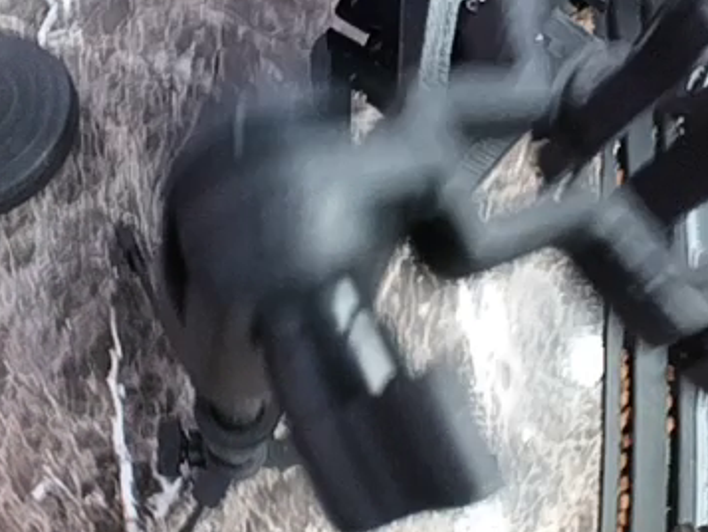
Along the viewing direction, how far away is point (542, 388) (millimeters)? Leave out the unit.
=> 323
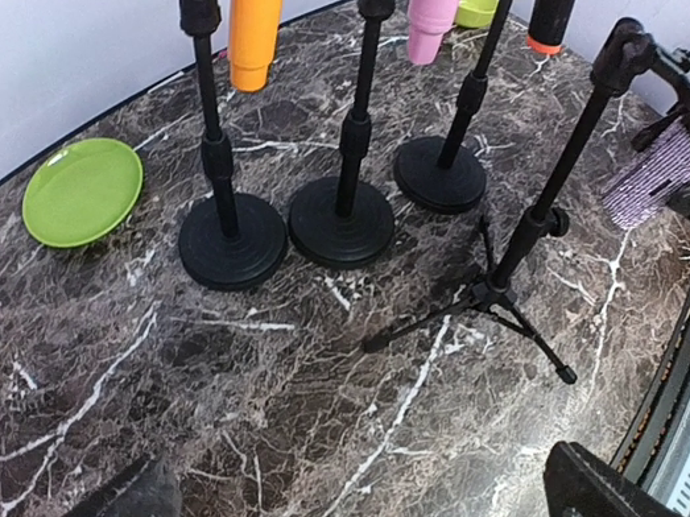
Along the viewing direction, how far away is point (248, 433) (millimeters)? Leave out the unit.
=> 357
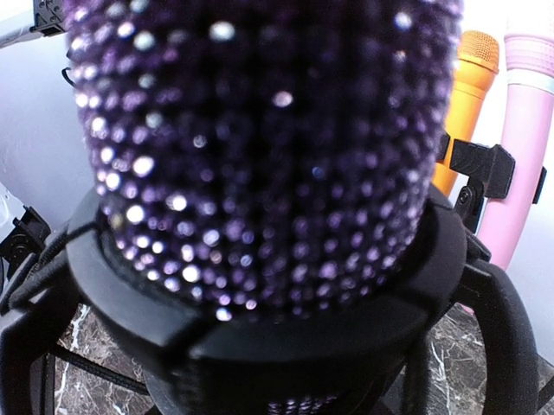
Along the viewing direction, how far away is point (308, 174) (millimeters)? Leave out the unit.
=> 47
